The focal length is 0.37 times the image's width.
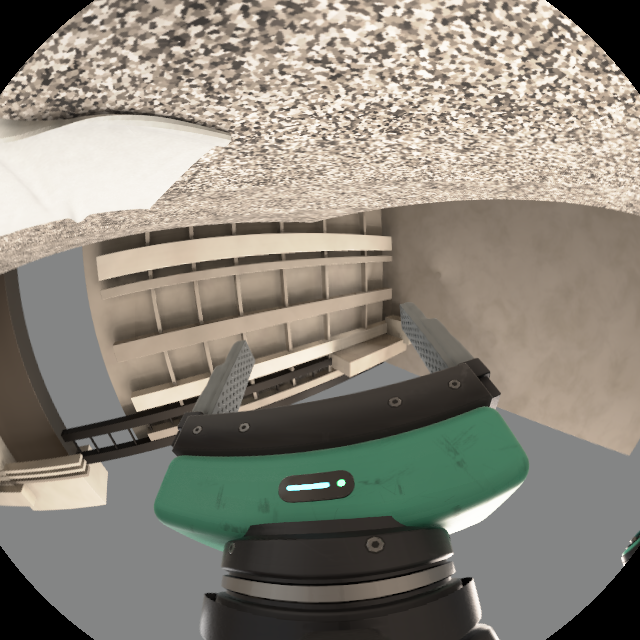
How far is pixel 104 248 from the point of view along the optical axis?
690 millimetres

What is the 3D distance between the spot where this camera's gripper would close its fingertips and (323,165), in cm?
26.2

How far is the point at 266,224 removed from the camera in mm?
1135

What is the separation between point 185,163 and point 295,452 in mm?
312

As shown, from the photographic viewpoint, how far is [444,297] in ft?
4.582

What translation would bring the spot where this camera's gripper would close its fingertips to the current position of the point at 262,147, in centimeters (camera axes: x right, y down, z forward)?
(-6.8, -20.6, 4.8)

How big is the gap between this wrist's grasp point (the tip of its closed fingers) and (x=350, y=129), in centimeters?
20.4

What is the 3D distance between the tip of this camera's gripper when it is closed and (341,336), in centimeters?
135.1

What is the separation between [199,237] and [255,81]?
1.023 metres

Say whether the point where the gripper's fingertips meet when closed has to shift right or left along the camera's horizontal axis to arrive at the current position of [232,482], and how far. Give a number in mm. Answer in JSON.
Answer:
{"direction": "left", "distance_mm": 27}

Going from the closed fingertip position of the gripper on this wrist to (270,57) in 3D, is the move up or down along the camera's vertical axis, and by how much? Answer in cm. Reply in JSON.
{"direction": "up", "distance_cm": 16.8}

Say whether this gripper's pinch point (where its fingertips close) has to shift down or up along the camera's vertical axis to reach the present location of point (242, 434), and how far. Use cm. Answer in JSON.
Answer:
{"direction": "down", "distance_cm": 2.8}

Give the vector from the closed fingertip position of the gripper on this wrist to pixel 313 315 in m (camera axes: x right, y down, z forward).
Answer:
(-0.039, -0.035, 1.155)

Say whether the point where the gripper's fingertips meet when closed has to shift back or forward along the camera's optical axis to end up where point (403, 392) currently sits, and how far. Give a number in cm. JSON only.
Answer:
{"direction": "back", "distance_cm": 9.5}

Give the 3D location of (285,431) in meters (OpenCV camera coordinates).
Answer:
(-0.011, 0.035, 0.067)

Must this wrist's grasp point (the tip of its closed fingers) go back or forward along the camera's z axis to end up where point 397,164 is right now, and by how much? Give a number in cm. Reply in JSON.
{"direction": "forward", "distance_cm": 10.9}

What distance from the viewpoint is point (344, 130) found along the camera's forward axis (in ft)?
0.604

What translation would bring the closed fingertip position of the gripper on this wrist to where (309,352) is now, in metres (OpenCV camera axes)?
(-0.063, 0.178, 1.192)

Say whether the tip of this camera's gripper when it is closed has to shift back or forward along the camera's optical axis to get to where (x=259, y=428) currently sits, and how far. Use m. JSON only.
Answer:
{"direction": "back", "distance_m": 0.094}

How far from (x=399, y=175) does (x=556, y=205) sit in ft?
3.882
